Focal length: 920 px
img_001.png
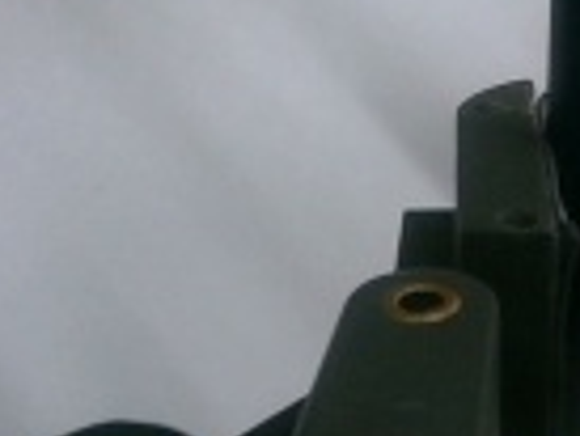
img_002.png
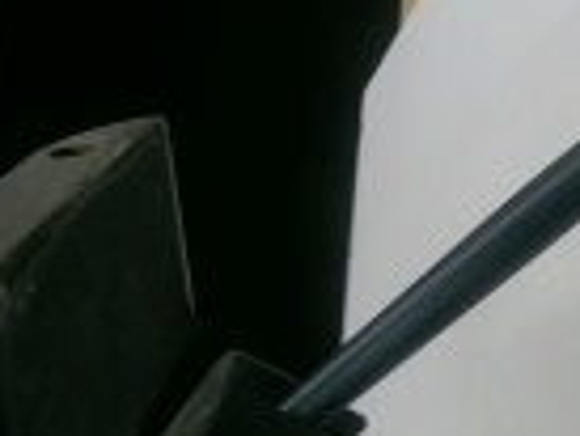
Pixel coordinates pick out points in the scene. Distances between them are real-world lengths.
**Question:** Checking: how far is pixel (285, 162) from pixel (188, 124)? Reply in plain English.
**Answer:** The distance is about 14.6 cm.

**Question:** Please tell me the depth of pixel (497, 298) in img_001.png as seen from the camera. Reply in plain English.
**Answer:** 7.8 cm.

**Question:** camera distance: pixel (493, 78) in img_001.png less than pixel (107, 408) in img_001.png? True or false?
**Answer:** false

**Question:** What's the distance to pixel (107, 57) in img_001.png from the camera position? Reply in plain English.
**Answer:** Roughly 20.6 cm.

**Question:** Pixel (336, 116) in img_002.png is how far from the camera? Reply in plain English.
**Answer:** It's roughly 144.8 cm from the lens.

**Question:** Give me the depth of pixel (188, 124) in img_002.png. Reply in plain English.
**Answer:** Approximately 137.7 cm.

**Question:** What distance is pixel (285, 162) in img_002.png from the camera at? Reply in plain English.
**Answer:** Maybe 138.9 cm.

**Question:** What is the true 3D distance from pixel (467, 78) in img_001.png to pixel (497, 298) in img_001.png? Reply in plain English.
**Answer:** About 16.0 cm, straight-line.

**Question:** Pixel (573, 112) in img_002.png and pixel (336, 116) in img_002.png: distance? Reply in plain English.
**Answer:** Just about 113.4 cm.

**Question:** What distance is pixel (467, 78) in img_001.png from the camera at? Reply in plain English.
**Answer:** Estimated at 23.0 cm.

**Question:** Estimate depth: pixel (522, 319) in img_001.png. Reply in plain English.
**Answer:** Its depth is about 7.8 cm.

